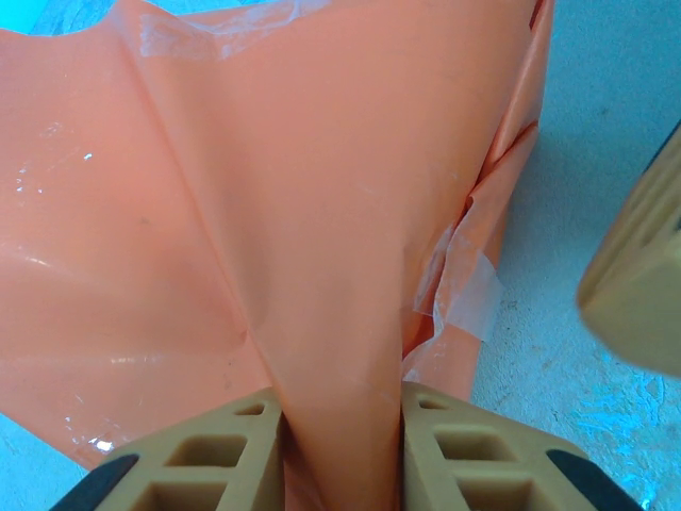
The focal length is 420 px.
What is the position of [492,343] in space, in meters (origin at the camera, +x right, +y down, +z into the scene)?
(0.054, 0.031, 0.143)

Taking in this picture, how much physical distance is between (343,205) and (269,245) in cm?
1.7

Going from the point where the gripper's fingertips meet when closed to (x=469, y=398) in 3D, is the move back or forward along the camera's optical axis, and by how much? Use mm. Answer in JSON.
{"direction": "forward", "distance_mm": 46}

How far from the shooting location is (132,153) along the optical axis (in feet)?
0.379

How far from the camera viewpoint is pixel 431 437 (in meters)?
0.068

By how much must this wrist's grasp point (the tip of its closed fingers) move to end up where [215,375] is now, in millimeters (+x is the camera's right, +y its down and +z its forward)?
(-28, -6, 1)

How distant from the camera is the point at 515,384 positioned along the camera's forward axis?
0.137 m

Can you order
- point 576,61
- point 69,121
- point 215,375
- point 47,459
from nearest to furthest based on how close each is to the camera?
point 215,375 → point 69,121 → point 576,61 → point 47,459

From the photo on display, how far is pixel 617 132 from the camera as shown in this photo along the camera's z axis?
142mm

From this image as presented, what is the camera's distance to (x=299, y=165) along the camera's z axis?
0.089 metres

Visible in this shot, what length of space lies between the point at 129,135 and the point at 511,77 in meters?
0.100

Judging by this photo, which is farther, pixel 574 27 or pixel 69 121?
pixel 574 27

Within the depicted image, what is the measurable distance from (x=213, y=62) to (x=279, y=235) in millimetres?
52

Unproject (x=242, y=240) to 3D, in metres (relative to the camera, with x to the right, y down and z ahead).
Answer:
(-0.020, -0.003, 0.088)

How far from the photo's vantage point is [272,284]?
82 millimetres

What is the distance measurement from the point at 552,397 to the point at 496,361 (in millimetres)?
20

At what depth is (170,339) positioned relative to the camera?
0.102m

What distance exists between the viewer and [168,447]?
2.61 inches

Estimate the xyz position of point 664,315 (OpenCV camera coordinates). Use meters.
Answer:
(0.055, 0.011, 0.069)

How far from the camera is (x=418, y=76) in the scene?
8.5 cm

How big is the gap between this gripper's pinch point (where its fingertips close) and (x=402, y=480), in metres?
0.023

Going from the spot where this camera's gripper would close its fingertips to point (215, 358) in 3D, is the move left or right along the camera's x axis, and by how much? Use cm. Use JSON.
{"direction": "left", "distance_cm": 2.9}

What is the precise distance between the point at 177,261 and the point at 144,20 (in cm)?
6.8

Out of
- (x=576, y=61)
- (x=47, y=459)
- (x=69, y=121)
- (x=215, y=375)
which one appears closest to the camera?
(x=215, y=375)

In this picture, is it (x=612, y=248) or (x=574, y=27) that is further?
(x=574, y=27)

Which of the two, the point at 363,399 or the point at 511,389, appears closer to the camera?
the point at 363,399
